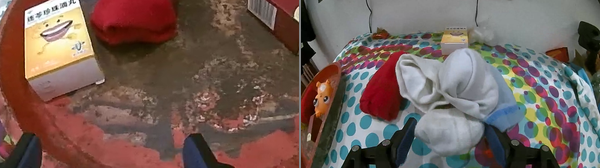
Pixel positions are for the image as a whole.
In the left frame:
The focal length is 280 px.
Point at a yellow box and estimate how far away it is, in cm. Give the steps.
Location: (60, 47)
Edges: (24, 57), (90, 36)
Apparent size = √((90 - 24)² + (57 - 36)²) = 69 px
Physical size ≈ 5.1 cm
Distance = focal length × physical size / apparent size = 280 × 5.1 / 69 = 20.7 cm
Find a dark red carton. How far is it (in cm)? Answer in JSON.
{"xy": [285, 12], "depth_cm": 15.7}
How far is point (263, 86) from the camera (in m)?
0.160
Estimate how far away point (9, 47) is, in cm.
21.7
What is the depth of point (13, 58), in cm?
21.6
